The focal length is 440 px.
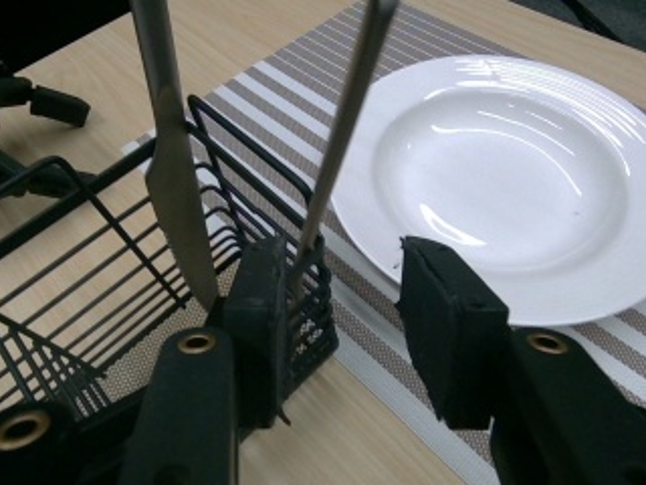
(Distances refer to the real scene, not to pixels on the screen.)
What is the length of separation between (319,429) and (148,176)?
15.2 cm

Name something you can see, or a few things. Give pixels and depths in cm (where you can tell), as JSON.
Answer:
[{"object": "knife", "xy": [172, 152], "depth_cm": 16.6}, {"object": "rack", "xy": [31, 294]}, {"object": "thin utensil handle", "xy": [344, 126]}]

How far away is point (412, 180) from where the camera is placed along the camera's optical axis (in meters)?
0.30

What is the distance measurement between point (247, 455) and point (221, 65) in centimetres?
32.5

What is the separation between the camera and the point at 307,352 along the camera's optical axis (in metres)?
0.22

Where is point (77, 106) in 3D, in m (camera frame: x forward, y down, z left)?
(0.343, -0.110, 0.197)

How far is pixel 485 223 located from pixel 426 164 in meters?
0.06

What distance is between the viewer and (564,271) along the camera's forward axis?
0.796 feet

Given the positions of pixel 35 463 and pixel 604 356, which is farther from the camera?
pixel 604 356

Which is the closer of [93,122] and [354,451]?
[354,451]

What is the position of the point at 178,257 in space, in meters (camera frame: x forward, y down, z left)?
(0.192, 0.007, 0.064)

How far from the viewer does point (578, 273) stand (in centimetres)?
23.9

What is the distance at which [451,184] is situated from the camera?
30.0 cm

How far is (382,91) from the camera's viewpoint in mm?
314

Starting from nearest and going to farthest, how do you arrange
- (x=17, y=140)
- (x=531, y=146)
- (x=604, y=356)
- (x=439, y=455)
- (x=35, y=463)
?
1. (x=35, y=463)
2. (x=439, y=455)
3. (x=604, y=356)
4. (x=531, y=146)
5. (x=17, y=140)

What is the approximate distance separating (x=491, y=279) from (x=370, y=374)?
0.08 metres

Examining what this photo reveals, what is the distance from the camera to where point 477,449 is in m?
0.22

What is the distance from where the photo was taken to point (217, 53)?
0.41 metres
